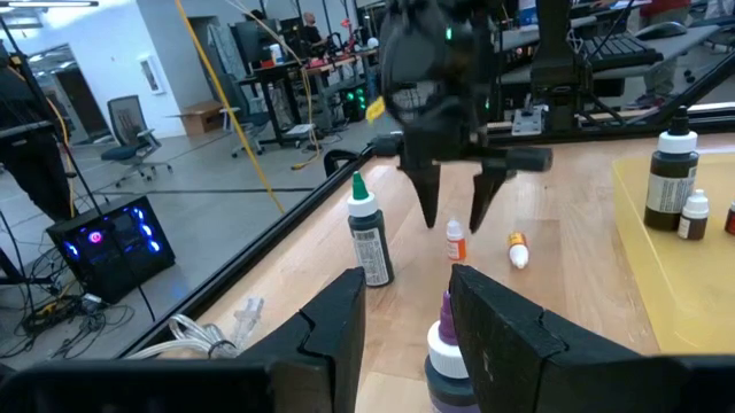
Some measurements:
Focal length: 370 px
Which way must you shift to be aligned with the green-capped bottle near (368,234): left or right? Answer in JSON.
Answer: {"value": "left"}
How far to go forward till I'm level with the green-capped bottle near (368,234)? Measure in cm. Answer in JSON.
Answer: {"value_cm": 23.3}
